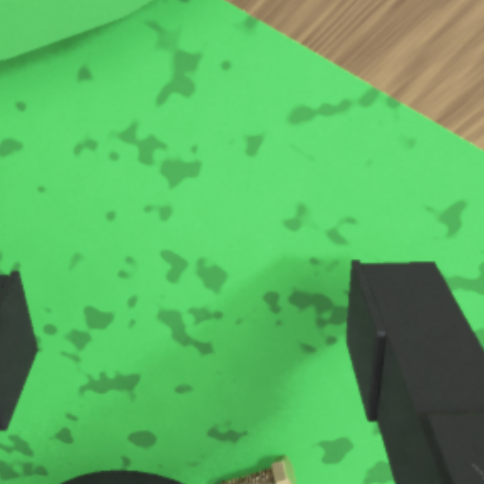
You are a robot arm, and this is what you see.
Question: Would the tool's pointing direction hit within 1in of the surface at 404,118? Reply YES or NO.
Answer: NO

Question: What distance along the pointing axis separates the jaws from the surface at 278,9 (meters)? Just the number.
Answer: 0.02

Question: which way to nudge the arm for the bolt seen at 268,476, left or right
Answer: right

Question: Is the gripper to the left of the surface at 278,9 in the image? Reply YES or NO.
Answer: YES

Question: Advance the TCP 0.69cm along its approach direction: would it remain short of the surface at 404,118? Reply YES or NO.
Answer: YES

